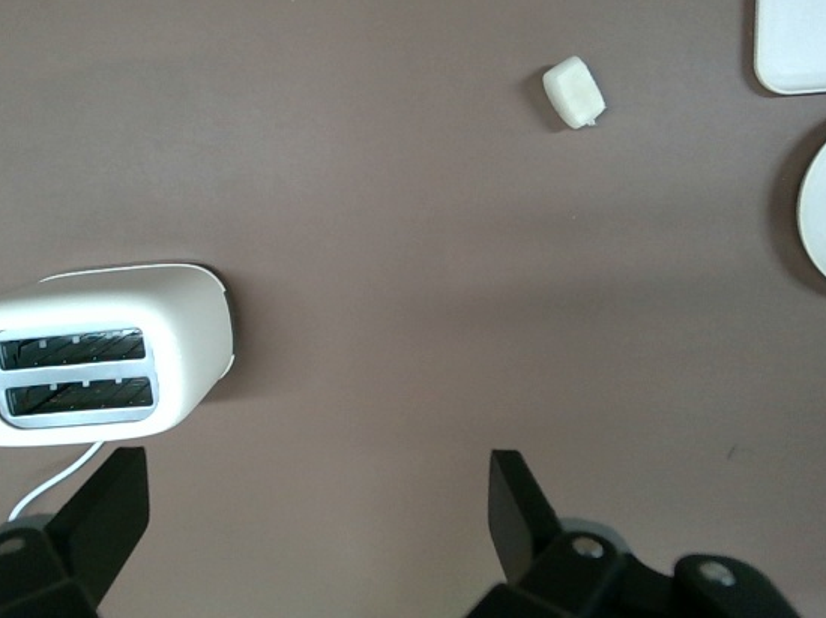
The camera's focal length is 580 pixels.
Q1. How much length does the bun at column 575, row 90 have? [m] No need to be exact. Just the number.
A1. 0.07

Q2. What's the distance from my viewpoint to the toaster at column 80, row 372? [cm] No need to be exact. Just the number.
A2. 50

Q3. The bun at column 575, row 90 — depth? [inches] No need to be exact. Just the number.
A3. 22

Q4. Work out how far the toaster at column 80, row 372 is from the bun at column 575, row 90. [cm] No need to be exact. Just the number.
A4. 52

